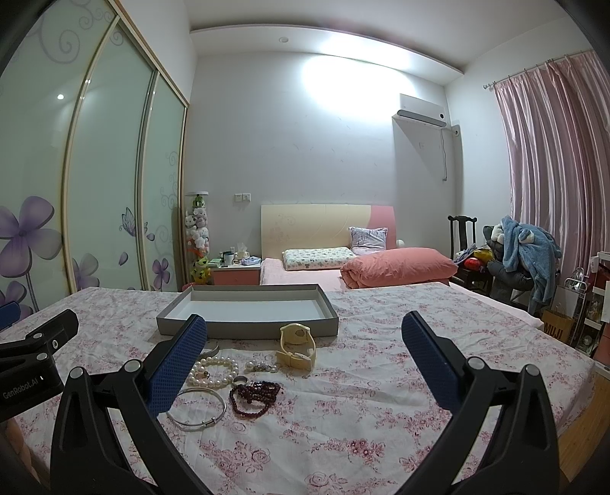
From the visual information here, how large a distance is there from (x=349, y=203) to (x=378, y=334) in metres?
2.250

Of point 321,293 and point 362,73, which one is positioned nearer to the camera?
point 321,293

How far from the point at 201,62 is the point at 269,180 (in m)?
1.893

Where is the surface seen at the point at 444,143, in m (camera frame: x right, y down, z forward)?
(1.939, -1.442, 2.621)

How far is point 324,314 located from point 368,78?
3095 millimetres

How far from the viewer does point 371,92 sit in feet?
7.870

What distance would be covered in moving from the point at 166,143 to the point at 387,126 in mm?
2458

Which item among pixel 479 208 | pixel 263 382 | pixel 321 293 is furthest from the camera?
pixel 479 208

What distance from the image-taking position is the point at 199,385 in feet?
0.774

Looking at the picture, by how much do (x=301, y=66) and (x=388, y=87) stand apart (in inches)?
45.68

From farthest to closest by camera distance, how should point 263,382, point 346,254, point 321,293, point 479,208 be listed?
1. point 479,208
2. point 346,254
3. point 321,293
4. point 263,382

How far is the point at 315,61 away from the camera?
2.253 meters

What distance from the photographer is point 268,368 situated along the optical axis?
288 millimetres

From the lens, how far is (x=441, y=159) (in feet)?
8.652

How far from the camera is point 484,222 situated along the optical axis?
2.261 m

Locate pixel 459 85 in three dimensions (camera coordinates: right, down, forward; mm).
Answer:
(2219, -2318, 2196)

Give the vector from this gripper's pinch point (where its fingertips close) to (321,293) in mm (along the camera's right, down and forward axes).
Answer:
(38, 68, 399)

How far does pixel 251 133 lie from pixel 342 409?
257.0 centimetres

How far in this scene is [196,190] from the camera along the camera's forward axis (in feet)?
7.423

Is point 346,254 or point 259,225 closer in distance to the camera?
point 346,254

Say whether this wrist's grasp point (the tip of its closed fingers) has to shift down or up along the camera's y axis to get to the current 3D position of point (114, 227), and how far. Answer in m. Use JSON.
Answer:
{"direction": "up", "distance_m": 0.162}

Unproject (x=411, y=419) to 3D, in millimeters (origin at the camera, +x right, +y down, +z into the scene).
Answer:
(112, 181, 179)

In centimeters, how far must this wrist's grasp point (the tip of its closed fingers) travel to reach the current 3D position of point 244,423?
16.8

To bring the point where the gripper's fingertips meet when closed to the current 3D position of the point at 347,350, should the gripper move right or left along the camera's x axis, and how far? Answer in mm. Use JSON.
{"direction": "right", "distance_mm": 65}

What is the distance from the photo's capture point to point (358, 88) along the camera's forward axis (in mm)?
2370

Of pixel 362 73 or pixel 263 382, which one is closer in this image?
pixel 263 382

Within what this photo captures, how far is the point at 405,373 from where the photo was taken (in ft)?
0.852
